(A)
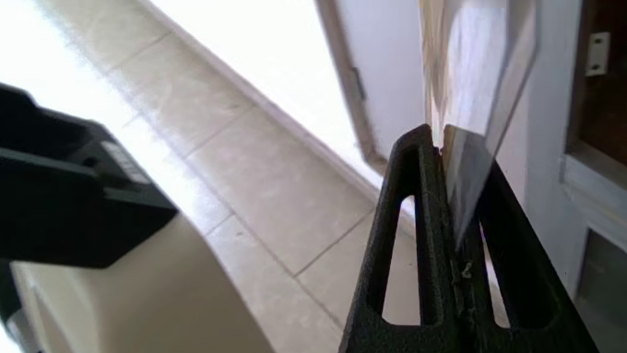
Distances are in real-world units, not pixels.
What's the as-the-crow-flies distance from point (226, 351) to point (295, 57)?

approx. 1.08 meters

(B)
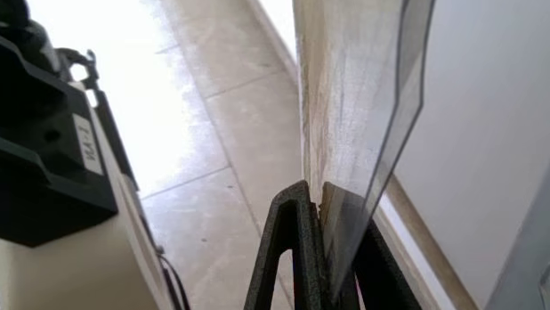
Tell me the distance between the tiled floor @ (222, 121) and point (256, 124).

approx. 0.11 meters

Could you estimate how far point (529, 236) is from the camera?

approx. 0.44 meters

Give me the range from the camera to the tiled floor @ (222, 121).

approx. 1.68 meters

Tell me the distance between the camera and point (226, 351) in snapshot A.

approx. 0.34 meters

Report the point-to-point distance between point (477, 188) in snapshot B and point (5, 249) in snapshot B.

approx. 0.80 meters

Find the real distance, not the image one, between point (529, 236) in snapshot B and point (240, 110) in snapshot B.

approx. 1.30 meters

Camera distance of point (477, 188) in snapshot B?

approx. 0.93 meters

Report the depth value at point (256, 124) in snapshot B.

approx. 1.65 meters

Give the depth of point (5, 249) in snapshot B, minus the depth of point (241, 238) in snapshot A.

-1.28 meters

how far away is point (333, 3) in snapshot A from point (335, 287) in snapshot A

approx. 0.65 meters

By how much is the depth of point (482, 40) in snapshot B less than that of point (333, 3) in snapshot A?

0.33 meters

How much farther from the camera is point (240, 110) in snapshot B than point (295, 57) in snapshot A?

0.33 meters

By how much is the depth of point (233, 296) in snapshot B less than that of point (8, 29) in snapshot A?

1.02 meters

